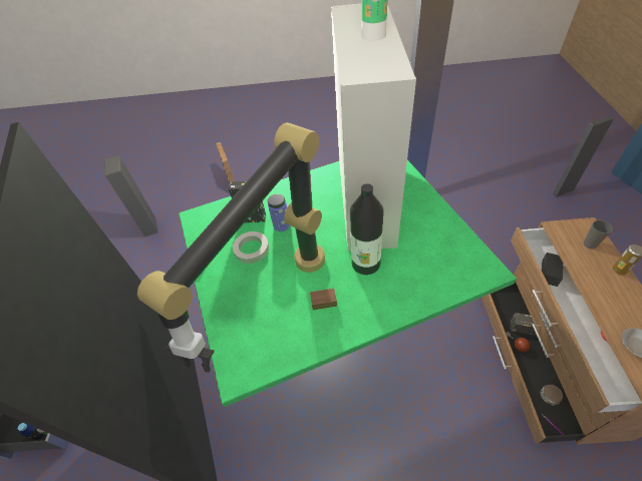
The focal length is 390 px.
Tell me how far into the scene the bottle @ (366, 231) sits, measured from the camera. Roughly 1.01 meters.
how far the jar @ (278, 211) from the bottle @ (366, 231) Roughly 0.34 meters.
The block @ (323, 299) or point (284, 182), farther from camera? Point (284, 182).
Can you tell how far point (128, 234) is from the camera? Roughly 2.62 meters.
Can you measure point (210, 309) to point (196, 362)? Roughly 1.01 meters.
Can you see whether point (196, 362) or the jar @ (278, 211) is farther from the camera? Point (196, 362).
Can you tell how far point (210, 309) is from the camera? Roughly 1.13 meters.
What's the z-distance of point (263, 208) from the camera? Roughly 1.32 meters.
